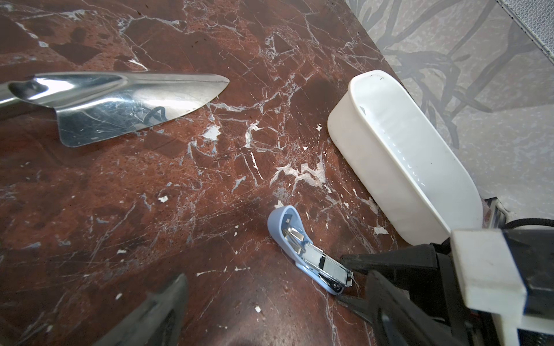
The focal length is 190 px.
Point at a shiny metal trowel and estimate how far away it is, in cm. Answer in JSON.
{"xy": [104, 105], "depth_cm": 14.8}
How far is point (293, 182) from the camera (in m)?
0.227
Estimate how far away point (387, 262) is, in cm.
17.4
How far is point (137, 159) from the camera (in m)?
0.162
